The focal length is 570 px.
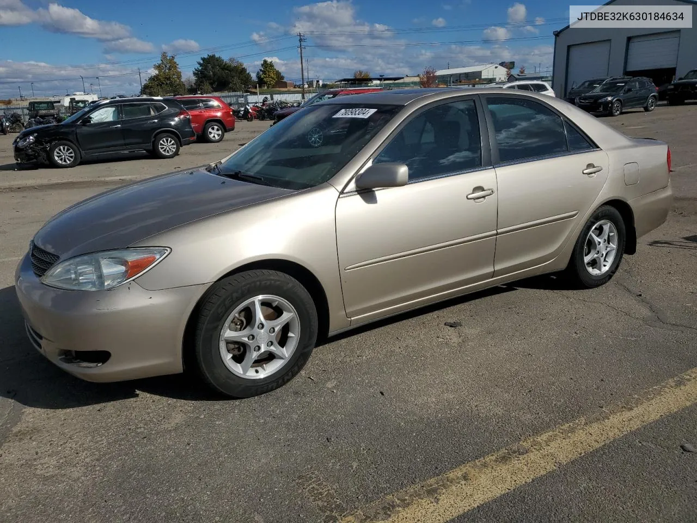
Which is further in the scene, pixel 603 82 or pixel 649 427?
pixel 603 82

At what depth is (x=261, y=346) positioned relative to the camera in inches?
121

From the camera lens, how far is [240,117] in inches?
1666

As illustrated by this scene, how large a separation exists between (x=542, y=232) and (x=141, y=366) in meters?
2.84

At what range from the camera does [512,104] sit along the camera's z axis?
411 cm

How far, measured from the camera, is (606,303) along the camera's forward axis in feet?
14.4

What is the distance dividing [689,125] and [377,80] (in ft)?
93.4

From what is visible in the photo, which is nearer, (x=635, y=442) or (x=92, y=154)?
(x=635, y=442)

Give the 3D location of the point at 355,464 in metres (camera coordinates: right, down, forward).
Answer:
(0.03, 0.91, 2.55)

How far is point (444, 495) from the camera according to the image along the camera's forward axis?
2.36 meters

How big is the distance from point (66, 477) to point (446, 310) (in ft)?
8.99

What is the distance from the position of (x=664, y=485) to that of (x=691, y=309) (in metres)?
2.29

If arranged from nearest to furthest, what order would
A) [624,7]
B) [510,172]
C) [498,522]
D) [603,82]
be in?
[498,522] → [510,172] → [603,82] → [624,7]

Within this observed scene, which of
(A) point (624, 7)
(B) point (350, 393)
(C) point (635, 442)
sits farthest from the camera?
(A) point (624, 7)

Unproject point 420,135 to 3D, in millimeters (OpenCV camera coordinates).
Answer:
(459, -807, 3658)

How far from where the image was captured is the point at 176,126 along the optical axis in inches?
620

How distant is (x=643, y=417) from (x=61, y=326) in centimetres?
291

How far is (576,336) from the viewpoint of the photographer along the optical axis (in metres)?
3.83

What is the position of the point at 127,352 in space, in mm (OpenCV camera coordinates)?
(-1079, 446, 2791)

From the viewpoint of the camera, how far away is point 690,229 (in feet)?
21.4

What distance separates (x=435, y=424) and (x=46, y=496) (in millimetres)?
1770

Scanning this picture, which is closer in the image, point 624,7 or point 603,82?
point 603,82

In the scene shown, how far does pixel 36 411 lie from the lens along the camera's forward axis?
119 inches
